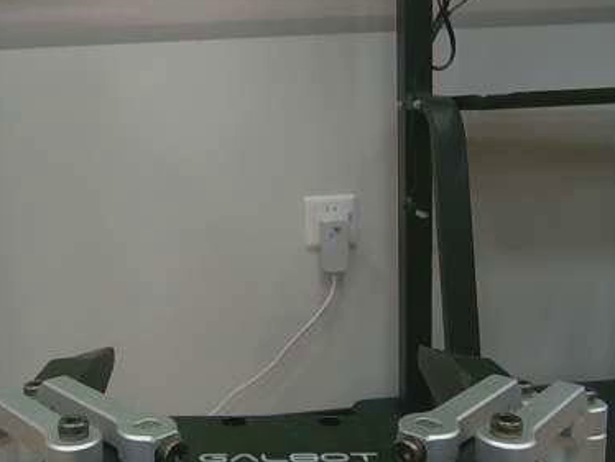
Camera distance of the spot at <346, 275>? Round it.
approximately 110 cm

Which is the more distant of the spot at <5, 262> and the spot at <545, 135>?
the spot at <545, 135>

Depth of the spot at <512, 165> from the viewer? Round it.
approximately 113 cm

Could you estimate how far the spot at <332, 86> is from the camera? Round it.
approximately 103 cm

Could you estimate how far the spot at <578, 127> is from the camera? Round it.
approximately 114 cm

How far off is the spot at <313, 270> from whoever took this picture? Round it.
approximately 109 cm

